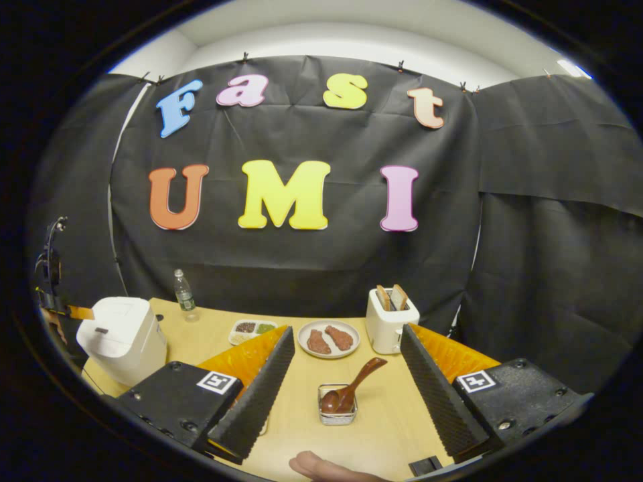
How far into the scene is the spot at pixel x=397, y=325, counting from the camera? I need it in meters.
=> About 0.531 meters
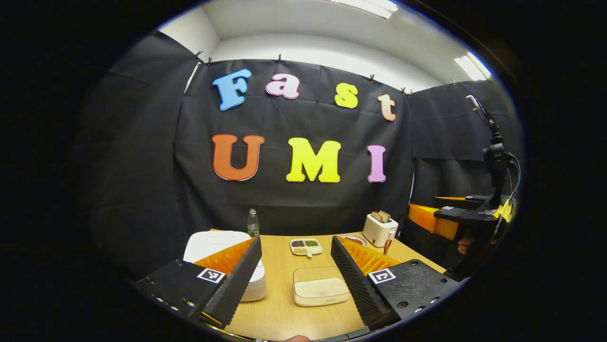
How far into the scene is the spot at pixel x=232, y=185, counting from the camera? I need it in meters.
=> About 0.779 meters
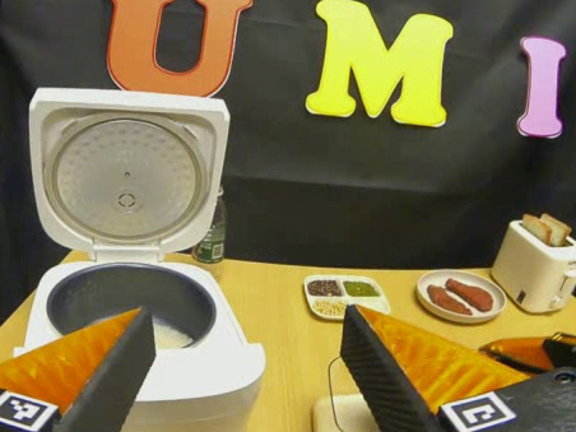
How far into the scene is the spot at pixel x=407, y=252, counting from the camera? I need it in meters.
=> About 0.977 meters
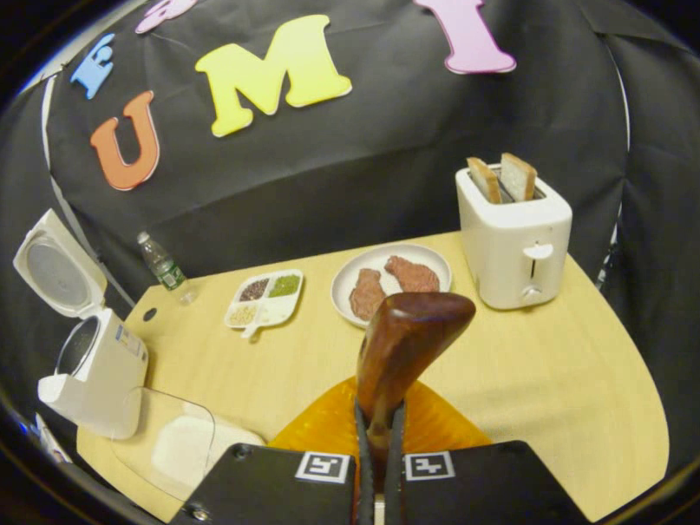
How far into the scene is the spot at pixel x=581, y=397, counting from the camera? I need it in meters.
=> About 0.201 meters
